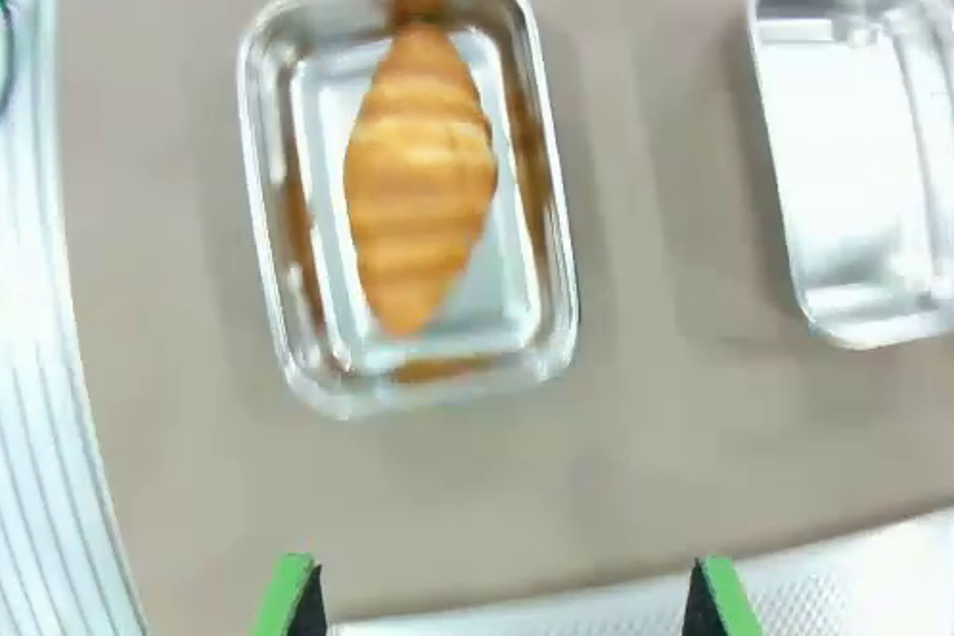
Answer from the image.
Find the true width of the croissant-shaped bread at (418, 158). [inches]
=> 2.6
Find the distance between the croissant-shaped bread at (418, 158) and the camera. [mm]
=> 282
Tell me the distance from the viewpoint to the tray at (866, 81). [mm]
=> 327
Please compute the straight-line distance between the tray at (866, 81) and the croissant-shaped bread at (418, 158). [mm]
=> 255
